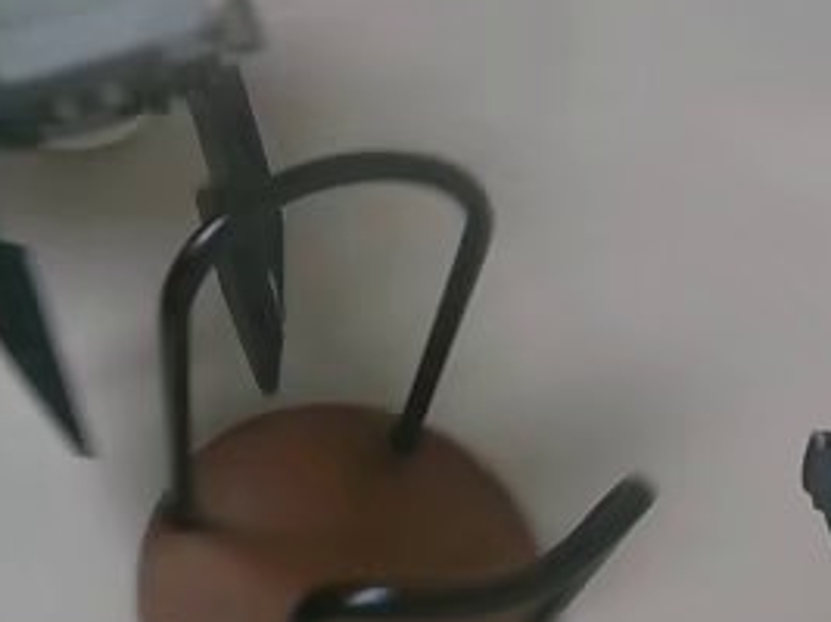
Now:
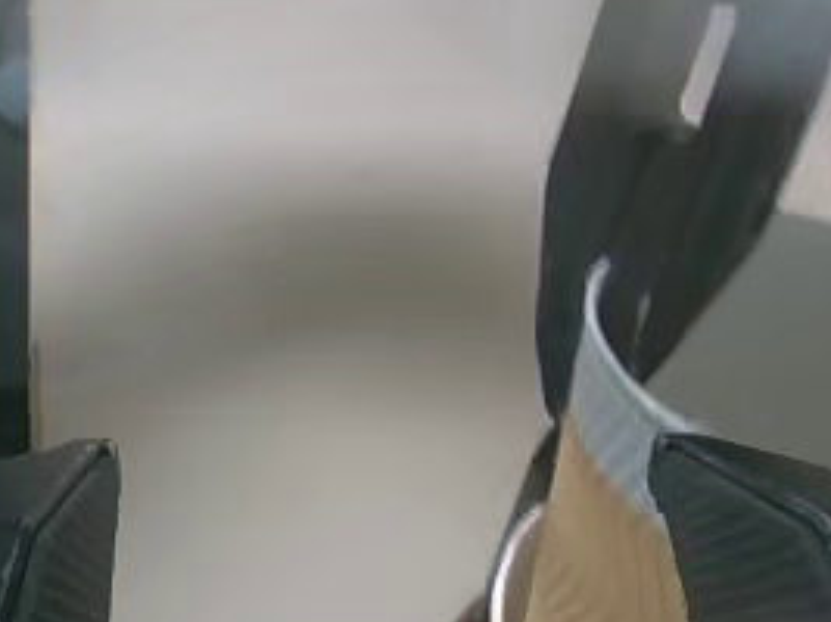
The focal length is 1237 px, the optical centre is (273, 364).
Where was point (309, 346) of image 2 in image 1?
out of view
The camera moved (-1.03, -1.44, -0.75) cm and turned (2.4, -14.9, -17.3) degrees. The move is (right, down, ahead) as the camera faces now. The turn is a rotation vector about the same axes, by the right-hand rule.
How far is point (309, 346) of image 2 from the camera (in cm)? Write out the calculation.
Same point in image 1: out of view, so can't triangulate
Depth by eye: about 36.5 cm
